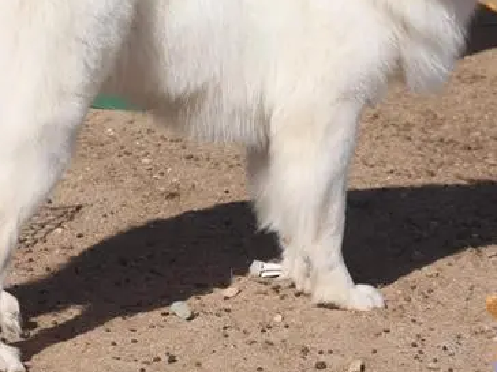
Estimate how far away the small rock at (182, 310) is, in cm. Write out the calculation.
Edges: (169, 310), (192, 310)
Physical span: about 8.1 cm
Span in pixels = 192 - 169 = 23 px
Focal length: about 1360 px
Depth = focal length * physical span / span in pixels = 1360 * 8.1 / 23 = 479.0 cm
